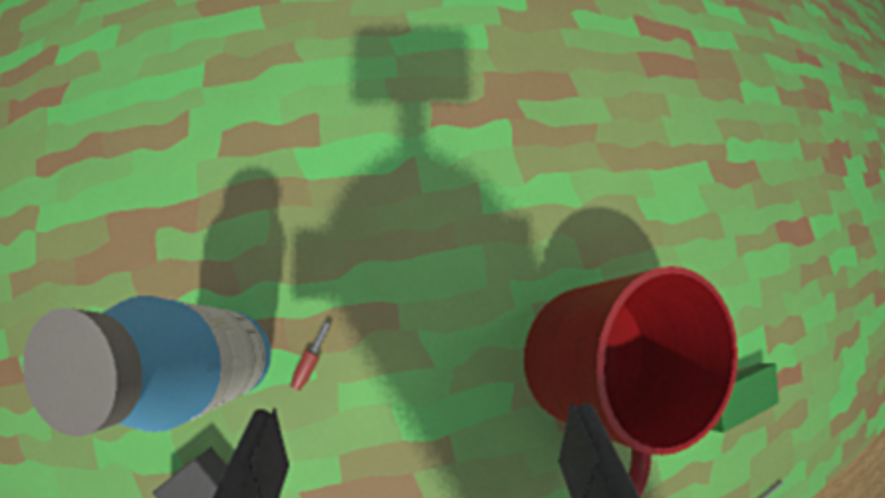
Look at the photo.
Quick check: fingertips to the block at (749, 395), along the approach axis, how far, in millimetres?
98mm
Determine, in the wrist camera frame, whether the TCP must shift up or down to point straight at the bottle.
up
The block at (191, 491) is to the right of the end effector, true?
no
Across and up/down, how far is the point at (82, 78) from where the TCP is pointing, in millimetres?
left 234mm; up 125mm
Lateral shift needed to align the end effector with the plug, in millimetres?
left 56mm
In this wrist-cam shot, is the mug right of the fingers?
yes
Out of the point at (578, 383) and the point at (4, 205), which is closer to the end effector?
the point at (578, 383)
